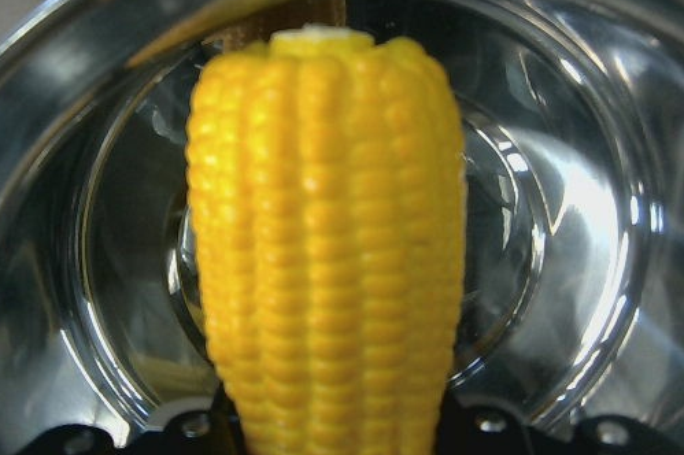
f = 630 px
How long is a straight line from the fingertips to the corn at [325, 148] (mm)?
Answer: 77 mm
